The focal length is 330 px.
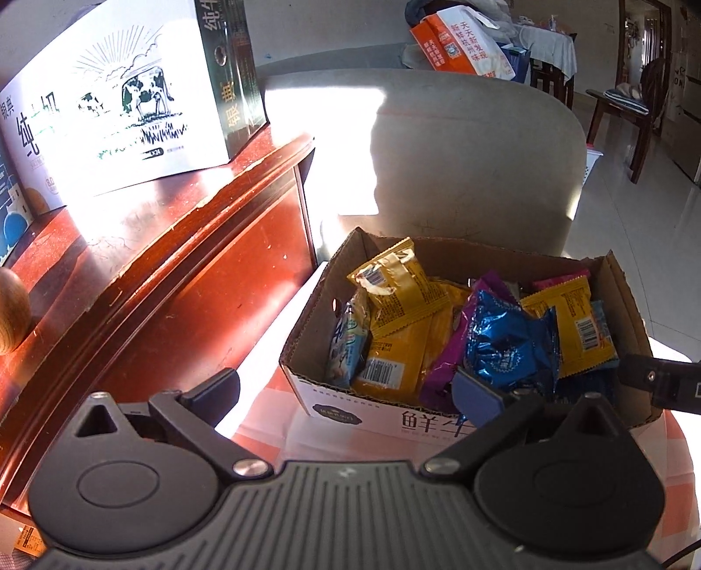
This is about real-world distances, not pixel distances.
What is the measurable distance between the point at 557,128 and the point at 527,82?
159.1 cm

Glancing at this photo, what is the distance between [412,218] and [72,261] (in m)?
0.33

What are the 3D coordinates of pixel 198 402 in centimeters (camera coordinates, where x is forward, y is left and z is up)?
(9.8, 5.0, -3.6)

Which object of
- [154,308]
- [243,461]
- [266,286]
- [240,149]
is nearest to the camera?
[243,461]

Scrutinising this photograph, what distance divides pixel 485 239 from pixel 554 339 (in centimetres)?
15.5

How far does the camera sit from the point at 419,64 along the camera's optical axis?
42.52 inches

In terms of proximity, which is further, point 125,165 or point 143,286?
point 125,165

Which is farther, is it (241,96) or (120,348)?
(241,96)

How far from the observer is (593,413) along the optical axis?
72 mm

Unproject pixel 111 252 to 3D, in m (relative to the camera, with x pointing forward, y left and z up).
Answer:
(0.184, 0.163, 0.030)

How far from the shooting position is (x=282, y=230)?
0.35 meters

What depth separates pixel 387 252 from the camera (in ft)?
0.96

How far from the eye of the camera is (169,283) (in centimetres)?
22.2

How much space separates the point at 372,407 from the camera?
8.62 inches

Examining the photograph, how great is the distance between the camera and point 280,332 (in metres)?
0.36

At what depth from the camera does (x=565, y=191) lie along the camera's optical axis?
252 millimetres

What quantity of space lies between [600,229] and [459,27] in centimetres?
89.1

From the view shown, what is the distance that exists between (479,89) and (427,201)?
13.2 centimetres

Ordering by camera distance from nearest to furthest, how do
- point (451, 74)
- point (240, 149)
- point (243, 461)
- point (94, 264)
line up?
1. point (243, 461)
2. point (94, 264)
3. point (451, 74)
4. point (240, 149)

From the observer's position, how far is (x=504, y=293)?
0.23 m

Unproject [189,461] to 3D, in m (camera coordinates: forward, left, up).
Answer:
(0.056, 0.033, -0.035)

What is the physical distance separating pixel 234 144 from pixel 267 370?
0.22 m

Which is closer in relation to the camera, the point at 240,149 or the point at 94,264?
the point at 94,264
